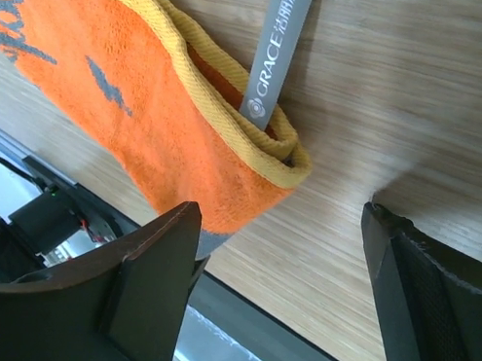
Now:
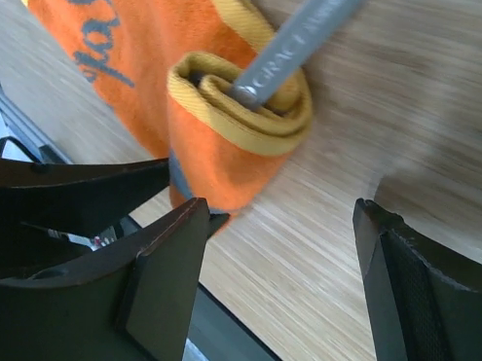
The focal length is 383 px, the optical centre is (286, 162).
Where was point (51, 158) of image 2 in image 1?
[37, 169]
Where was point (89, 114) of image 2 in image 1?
[57, 123]
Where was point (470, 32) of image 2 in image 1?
[375, 18]
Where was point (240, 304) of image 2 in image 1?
[239, 281]
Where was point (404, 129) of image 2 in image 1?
[338, 116]
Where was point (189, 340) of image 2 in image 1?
[204, 315]
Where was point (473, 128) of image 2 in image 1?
[398, 110]
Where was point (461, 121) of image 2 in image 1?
[385, 104]
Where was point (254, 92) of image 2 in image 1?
moved
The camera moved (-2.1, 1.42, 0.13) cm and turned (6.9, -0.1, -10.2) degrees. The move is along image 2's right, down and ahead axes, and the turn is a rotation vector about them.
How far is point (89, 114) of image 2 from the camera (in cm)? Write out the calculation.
Match in image 1: (57, 123)
Lens distortion: small
With the camera's turn undone = (57, 123) rotated by (-6.9, 0.1, 10.2) degrees = (67, 130)
Parallax in x = 67 − 89 = -22 px
Pixels from centre = 67 − 286 = -219 px
Depth = (focal length × move right − pixels from centre × move ahead) ÷ parallax = (383 × (-2.1) − (-219) × 0.13) ÷ (-22) = (-804.3 − (-28.47)) ÷ (-22) = -775.83 ÷ (-22) = 35.3 cm
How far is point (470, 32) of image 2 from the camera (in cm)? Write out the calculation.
Match in image 1: (375, 18)
Lens distortion: small
With the camera's turn undone = (375, 18) rotated by (-6.9, 0.1, 10.2) degrees = (392, 86)
Parallax in x = 392 − 470 = -78 px
Pixels from centre = 392 − 286 = 106 px
Depth = (focal length × move right − pixels from centre × move ahead) ÷ parallax = (383 × (-2.1) − 106 × 0.13) ÷ (-78) = (-804.3 − 13.78) ÷ (-78) = -818.08 ÷ (-78) = 10.5 cm
